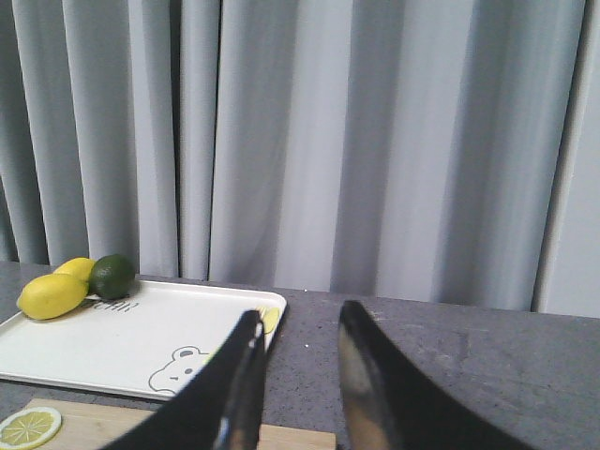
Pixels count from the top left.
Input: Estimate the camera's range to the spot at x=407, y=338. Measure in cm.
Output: 66
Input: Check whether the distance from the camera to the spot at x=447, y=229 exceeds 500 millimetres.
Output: Yep.
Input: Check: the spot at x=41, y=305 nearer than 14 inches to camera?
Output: Nope.
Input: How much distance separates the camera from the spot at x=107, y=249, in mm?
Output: 850
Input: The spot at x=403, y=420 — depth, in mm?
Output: 66
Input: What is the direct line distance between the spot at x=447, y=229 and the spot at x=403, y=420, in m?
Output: 0.71
